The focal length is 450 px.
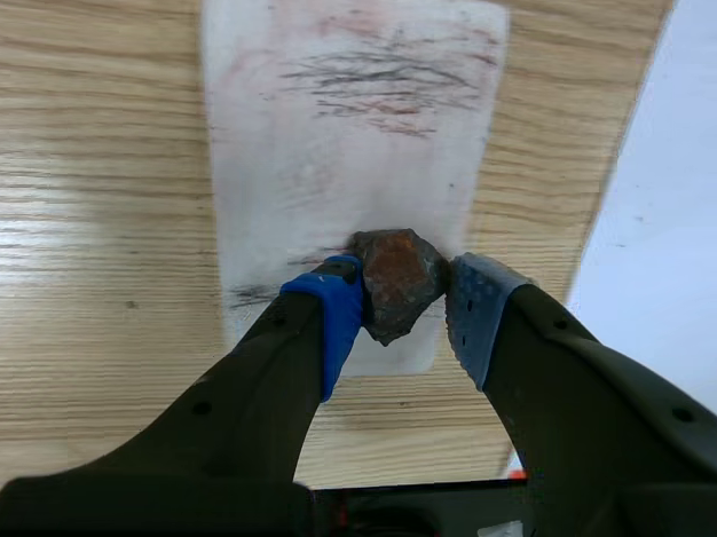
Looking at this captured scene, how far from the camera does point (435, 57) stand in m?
0.10

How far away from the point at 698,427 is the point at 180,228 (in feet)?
0.40

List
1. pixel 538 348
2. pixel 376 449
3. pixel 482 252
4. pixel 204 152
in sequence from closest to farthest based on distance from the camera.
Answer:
1. pixel 538 348
2. pixel 204 152
3. pixel 482 252
4. pixel 376 449

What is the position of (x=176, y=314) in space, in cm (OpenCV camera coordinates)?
(-5.5, 1.4, 13.8)

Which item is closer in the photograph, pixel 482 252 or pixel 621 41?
pixel 621 41

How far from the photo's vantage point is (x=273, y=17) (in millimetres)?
92

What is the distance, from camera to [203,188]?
12.0 cm

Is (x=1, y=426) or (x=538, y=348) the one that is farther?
(x=1, y=426)

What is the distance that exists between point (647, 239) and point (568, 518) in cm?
9.3

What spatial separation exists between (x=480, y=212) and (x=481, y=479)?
129mm

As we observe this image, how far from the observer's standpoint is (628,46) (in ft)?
0.36

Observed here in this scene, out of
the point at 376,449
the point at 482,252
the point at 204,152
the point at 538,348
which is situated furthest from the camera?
the point at 376,449

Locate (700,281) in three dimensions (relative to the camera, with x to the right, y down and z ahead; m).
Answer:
(0.115, 0.004, 0.148)

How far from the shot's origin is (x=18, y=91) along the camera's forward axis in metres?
0.10

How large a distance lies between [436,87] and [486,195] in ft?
0.12

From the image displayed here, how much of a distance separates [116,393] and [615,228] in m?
0.17

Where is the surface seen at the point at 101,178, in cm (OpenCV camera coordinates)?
(-6.5, -2.3, 11.5)

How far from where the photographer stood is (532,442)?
10.0cm

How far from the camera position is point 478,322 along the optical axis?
0.392 ft

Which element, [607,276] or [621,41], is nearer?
[621,41]

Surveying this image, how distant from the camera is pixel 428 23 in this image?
0.10 meters

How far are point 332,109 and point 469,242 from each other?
0.06 metres

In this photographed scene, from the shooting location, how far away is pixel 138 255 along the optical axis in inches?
4.98
